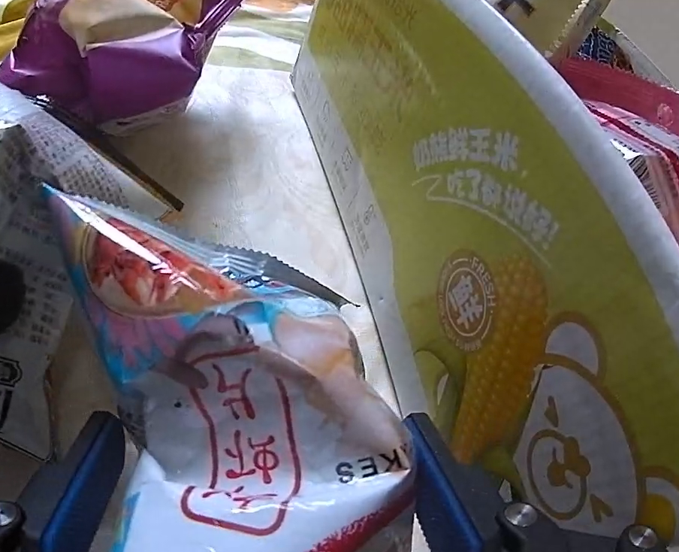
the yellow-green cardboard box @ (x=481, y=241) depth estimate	0.123 m.
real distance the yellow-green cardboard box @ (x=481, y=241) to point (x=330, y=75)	0.129 m.
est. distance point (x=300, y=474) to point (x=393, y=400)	0.099 m.
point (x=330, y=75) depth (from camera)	0.209 m.
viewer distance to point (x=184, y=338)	0.079 m.
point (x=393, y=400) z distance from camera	0.172 m.
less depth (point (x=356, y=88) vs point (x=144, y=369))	Point (x=144, y=369).
